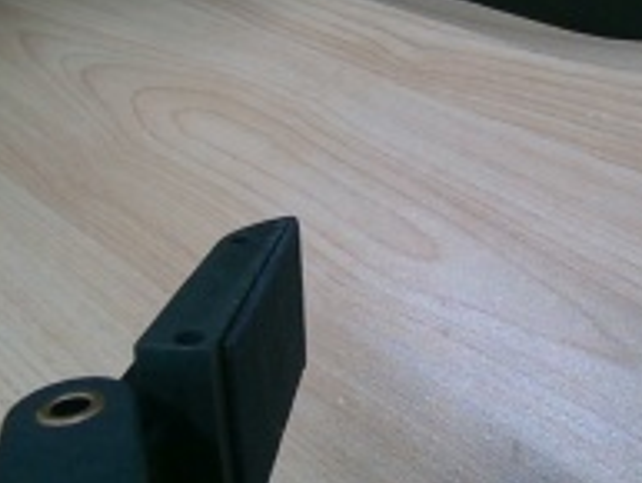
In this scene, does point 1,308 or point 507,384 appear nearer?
point 507,384

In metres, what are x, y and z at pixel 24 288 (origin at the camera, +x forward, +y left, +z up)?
(0.189, 0.071, -0.011)

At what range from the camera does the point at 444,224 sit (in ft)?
0.558

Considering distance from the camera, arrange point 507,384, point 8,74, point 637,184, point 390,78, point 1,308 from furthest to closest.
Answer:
point 8,74
point 390,78
point 1,308
point 637,184
point 507,384

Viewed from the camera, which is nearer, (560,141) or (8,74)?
(560,141)

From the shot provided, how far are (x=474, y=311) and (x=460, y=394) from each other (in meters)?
0.020

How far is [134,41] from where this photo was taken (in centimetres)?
26.5

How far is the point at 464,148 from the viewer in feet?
0.614

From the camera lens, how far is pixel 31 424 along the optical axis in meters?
0.068

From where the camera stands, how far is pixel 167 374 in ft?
0.237

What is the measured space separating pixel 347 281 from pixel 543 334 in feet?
0.151

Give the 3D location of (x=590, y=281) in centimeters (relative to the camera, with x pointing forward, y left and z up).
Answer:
(14.8, -5.8, -0.9)

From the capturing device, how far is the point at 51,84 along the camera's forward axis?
257 mm

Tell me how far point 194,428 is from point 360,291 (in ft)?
0.301

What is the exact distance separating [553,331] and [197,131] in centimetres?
12.4

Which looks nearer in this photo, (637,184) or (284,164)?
(637,184)

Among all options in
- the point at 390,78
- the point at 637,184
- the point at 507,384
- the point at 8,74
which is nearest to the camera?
the point at 507,384

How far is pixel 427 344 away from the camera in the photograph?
148 millimetres

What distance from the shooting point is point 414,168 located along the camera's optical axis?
18.6cm

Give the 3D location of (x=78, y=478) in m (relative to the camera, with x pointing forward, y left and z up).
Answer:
(0.061, 0.019, -0.019)

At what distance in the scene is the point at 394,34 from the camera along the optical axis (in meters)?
0.233

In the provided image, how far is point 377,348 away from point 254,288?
0.071 meters

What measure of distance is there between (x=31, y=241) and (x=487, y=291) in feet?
0.394
